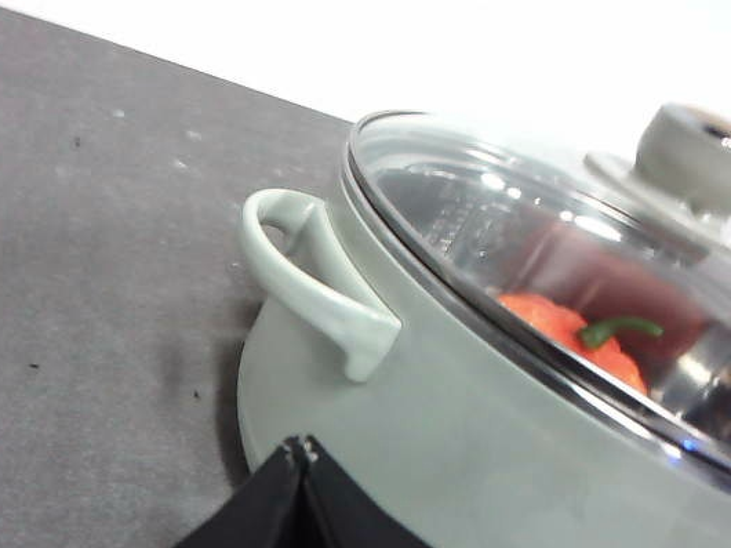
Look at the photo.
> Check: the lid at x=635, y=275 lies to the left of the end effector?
no
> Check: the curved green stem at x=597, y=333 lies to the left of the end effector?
no
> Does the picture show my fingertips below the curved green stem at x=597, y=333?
yes
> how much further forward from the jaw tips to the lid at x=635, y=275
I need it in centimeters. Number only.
16.0
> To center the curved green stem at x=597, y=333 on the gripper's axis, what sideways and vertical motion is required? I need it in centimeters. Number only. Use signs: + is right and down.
12.6, 2.3
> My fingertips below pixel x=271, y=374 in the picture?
yes
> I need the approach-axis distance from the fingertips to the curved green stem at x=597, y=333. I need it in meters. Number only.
0.135
